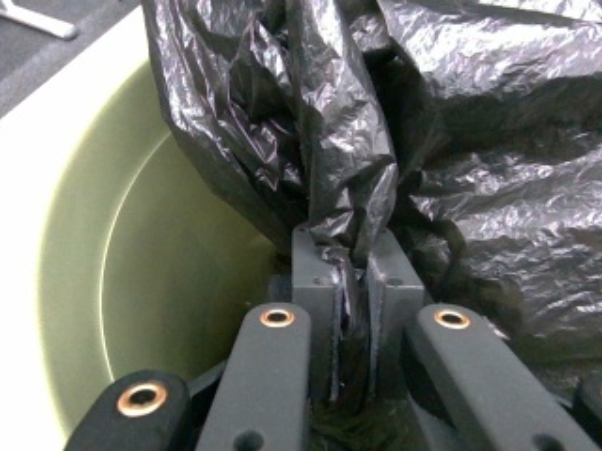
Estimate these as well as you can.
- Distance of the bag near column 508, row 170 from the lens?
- 11.0 cm
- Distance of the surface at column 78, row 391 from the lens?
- 8.3 cm
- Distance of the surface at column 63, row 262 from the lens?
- 10.0 cm
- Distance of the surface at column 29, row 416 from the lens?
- 26.9 cm
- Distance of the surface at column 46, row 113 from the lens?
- 42.4 cm
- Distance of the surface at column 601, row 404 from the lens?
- 5.5 cm
